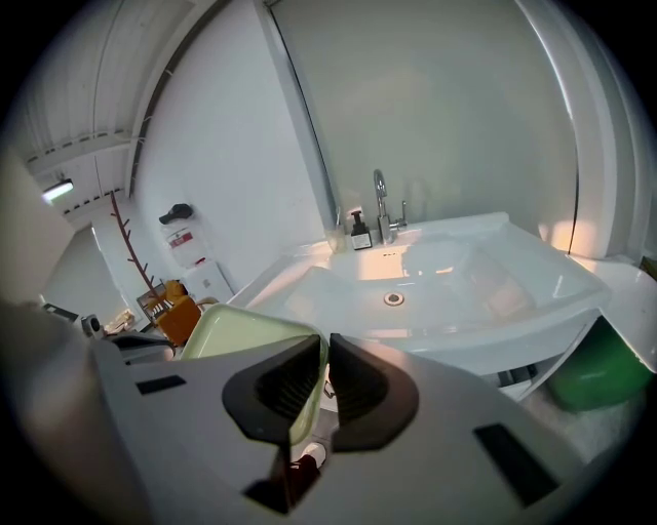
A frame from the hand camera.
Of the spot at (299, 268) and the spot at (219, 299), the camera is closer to the spot at (299, 268).
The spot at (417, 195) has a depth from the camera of sixty centimetres.
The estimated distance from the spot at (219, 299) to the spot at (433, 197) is one hundred sixty-three centimetres.
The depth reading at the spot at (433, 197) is fifty-seven centimetres.
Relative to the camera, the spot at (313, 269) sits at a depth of sixty centimetres.
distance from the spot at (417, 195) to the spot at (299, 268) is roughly sixty centimetres
